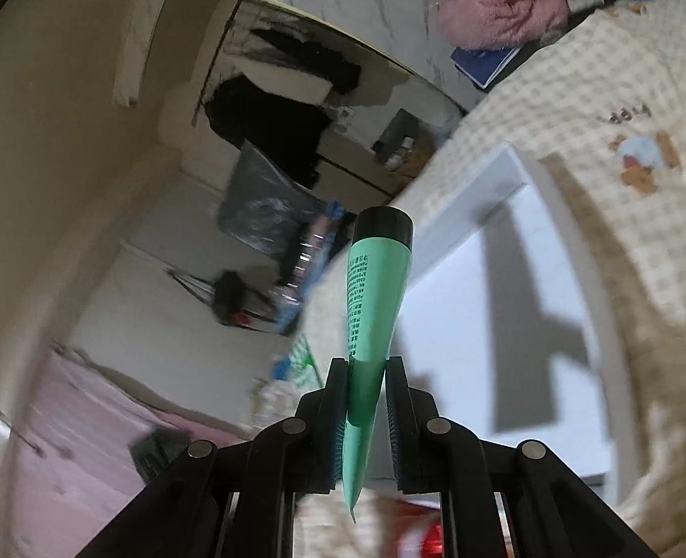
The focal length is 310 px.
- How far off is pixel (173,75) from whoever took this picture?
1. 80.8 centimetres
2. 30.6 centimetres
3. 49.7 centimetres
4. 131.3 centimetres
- 4.
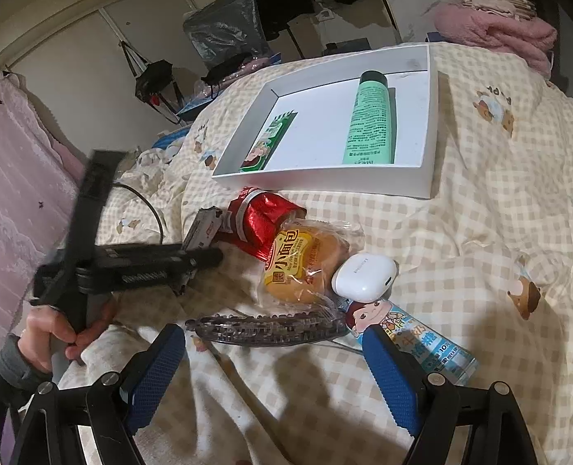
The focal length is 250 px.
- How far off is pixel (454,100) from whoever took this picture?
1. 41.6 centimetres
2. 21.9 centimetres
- 2.
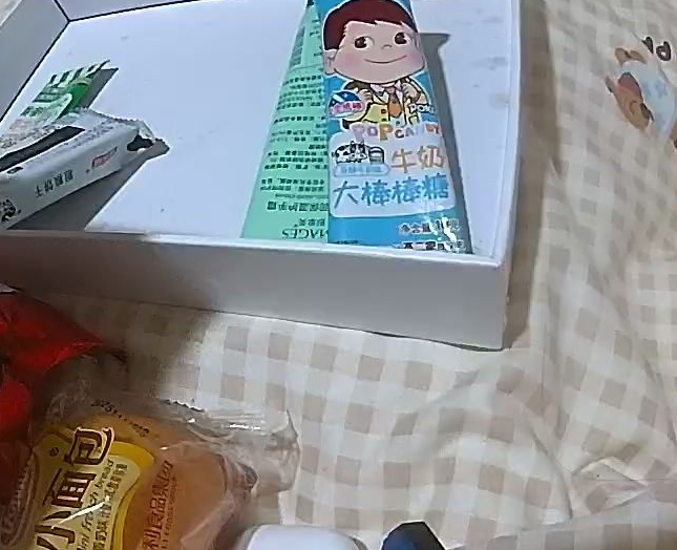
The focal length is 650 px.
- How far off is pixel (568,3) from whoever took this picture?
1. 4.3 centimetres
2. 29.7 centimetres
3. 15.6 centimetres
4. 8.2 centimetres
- 2.
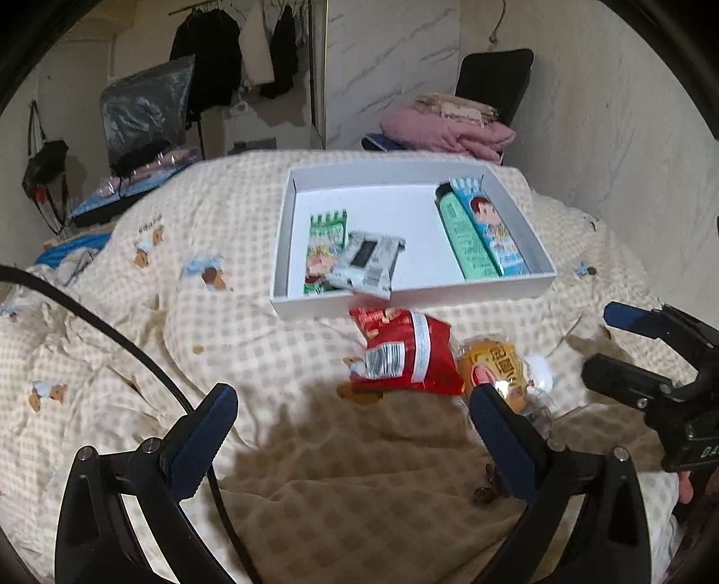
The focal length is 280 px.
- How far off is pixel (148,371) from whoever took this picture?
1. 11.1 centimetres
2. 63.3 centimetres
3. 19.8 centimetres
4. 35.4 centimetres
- 3.
